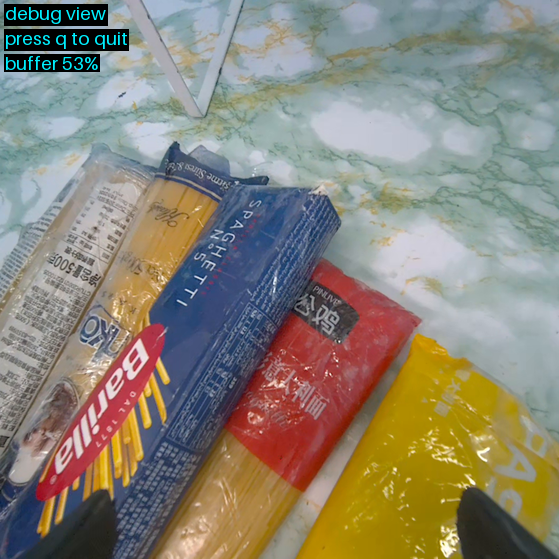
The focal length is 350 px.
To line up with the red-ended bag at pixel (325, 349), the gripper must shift right.
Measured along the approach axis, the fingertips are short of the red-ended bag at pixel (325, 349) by 8.8cm.
